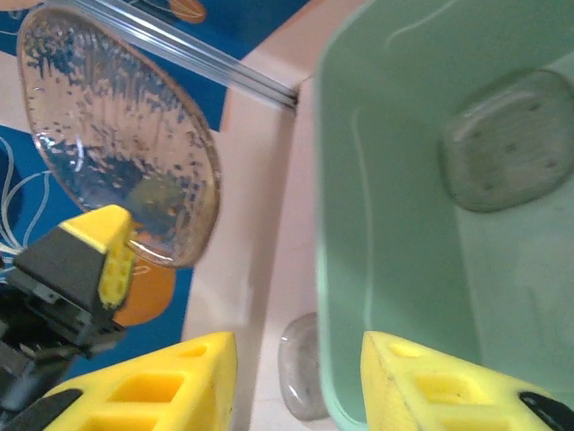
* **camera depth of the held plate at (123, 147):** 0.248 meters
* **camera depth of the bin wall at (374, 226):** 0.353 meters
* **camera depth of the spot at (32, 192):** 0.566 meters
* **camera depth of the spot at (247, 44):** 0.697 meters
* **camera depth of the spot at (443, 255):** 0.395 meters
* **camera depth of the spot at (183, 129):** 0.213 meters
